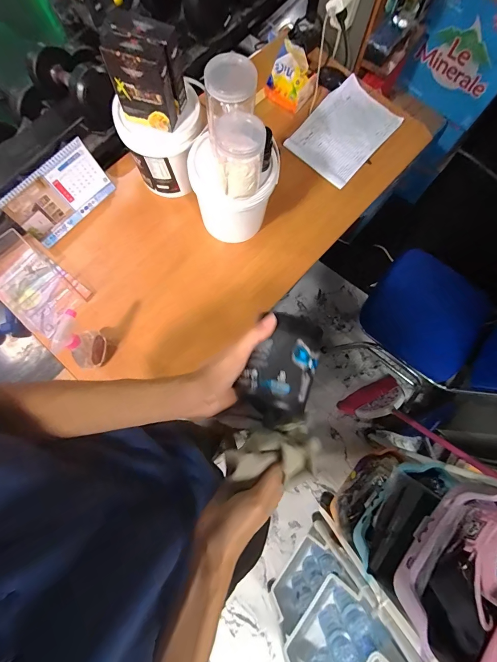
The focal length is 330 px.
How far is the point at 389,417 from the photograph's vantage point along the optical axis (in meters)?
1.531

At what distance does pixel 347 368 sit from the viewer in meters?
1.685

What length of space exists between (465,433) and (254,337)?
138.7 cm

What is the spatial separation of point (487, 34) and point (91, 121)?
1.387 meters

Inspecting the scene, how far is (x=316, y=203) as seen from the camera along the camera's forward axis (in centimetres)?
94.9

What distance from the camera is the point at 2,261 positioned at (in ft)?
2.826

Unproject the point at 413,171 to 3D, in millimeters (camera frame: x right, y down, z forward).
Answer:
(878, -852, 1744)

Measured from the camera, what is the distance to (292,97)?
3.308 ft

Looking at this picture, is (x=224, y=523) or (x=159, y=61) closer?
(x=224, y=523)

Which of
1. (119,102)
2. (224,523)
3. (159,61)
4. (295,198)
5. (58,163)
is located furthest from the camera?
(295,198)

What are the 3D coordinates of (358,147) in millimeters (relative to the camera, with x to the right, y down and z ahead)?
(337, -560, 1001)

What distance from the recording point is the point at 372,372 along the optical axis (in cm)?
168.4

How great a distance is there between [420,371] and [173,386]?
1110 millimetres

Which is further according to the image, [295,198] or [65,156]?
[295,198]

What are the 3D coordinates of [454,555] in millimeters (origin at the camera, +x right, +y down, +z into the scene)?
(466, 510, 742)

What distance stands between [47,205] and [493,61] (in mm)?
1602

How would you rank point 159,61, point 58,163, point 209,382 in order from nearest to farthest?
point 209,382 < point 159,61 < point 58,163

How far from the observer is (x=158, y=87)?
2.113ft

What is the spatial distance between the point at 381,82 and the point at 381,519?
1.501 m

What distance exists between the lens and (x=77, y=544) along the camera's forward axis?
0.287 metres

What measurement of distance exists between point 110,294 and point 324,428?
120.1 centimetres

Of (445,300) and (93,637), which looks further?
(445,300)

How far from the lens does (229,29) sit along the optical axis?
3.480 ft
